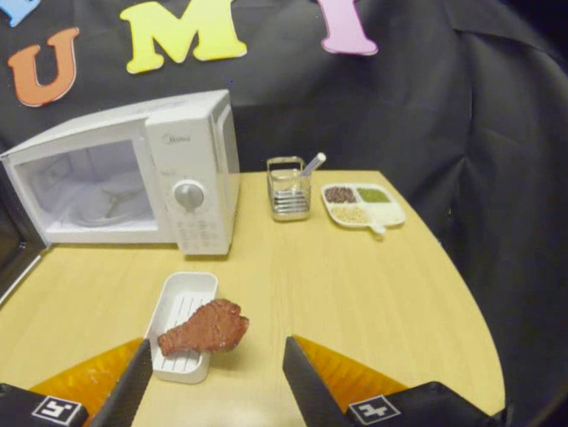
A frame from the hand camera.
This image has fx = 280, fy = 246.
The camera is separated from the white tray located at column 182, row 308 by 12 inches.
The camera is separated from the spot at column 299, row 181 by 20 inches.
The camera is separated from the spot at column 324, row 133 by 31 inches.
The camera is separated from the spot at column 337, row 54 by 26 inches.
